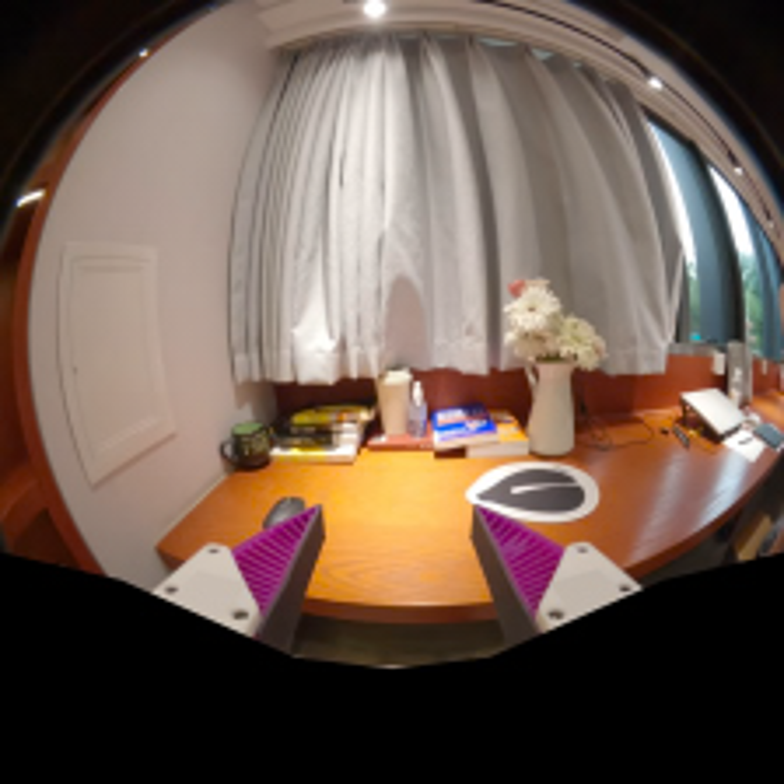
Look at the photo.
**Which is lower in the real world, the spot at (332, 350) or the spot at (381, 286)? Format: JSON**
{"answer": "spot at (332, 350)"}

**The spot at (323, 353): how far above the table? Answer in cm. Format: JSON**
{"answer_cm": 25.5}

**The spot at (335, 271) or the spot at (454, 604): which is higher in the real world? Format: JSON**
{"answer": "spot at (335, 271)"}

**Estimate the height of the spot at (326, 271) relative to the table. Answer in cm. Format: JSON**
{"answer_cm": 43.6}

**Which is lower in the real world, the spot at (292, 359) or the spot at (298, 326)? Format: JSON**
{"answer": "spot at (292, 359)"}

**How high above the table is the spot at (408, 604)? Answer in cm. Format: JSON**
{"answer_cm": 0.0}

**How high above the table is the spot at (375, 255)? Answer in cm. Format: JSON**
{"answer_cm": 46.1}

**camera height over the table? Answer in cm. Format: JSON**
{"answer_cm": 32.6}

